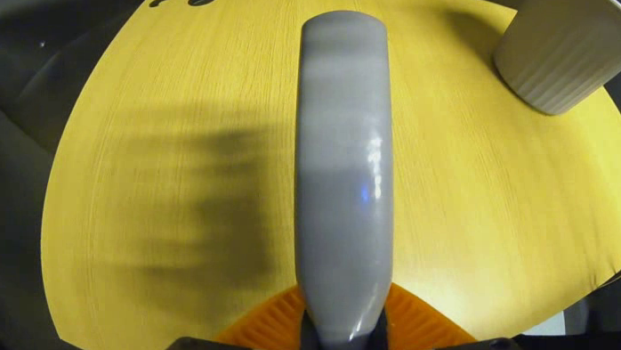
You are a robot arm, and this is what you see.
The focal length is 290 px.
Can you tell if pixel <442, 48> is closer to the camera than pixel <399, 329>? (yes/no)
No
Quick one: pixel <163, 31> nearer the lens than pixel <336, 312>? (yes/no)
No
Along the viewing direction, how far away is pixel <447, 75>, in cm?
Approx. 31.0 cm
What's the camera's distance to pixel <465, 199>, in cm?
Approx. 24.5 cm
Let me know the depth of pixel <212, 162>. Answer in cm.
Approx. 24.9 cm
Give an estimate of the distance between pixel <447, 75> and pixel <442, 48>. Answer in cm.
Approx. 6.3 cm
